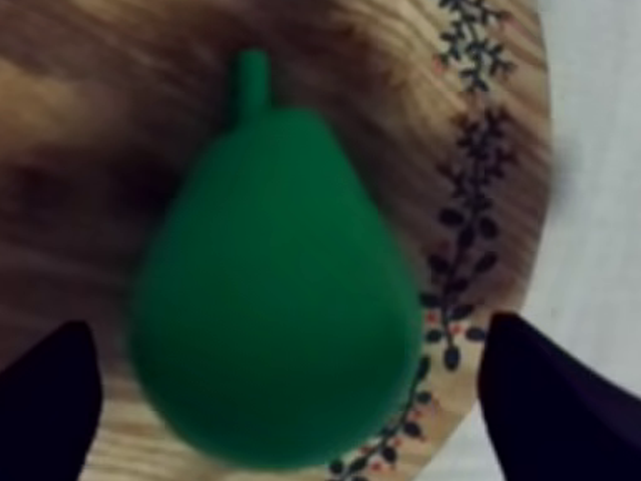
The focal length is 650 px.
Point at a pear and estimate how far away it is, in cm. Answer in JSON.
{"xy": [277, 312], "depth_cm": 11.7}
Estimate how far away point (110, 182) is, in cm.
15.4
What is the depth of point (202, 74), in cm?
15.1
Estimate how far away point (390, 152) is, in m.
0.162
